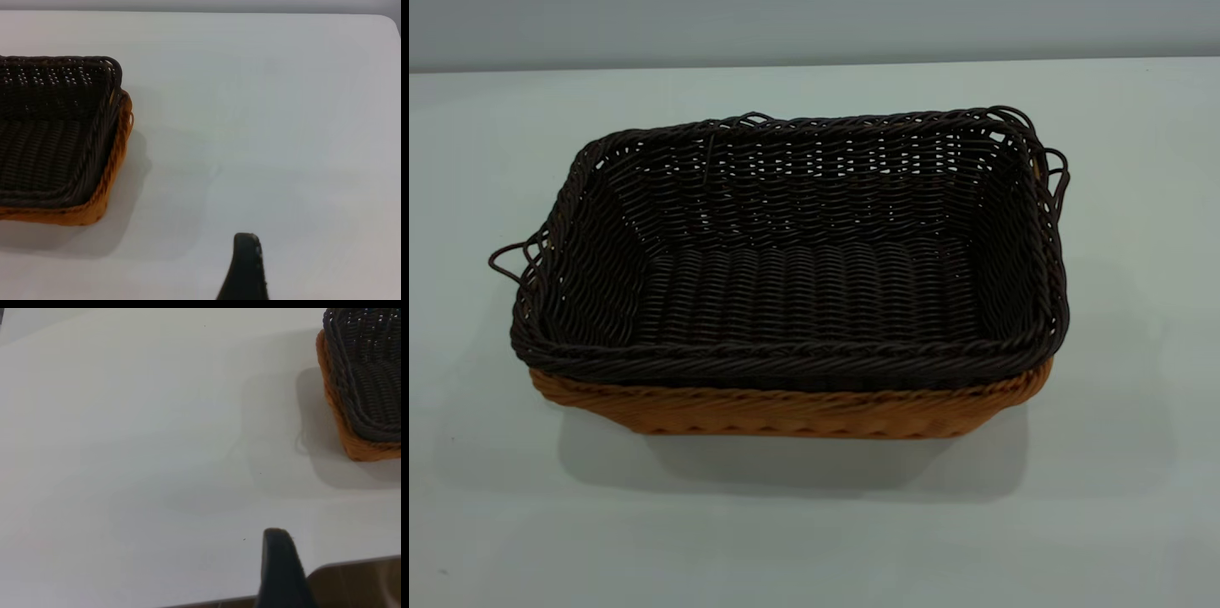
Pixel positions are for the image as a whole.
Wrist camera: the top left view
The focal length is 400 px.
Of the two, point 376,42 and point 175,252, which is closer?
point 175,252

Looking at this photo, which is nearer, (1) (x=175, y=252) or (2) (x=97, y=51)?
(1) (x=175, y=252)

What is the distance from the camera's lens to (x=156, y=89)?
0.625 metres

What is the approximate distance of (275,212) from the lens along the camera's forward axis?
50.9 centimetres

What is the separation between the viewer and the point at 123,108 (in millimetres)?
503

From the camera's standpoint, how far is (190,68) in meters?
0.649

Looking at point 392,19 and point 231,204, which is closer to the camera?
point 231,204

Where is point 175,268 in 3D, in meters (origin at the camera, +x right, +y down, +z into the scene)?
(-0.030, 0.141, 0.472)

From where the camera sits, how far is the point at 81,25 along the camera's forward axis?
27.94 inches

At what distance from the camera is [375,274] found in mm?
465

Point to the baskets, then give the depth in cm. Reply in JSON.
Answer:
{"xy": [53, 143], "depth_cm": 55.5}

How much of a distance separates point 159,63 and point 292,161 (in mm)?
274

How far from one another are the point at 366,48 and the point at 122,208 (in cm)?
47.3

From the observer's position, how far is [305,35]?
687 mm

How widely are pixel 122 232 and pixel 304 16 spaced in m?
0.494

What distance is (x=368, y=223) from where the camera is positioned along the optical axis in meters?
0.499

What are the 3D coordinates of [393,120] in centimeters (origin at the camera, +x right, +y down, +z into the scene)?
(28.0, -4.4, 58.5)

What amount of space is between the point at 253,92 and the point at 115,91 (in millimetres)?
231
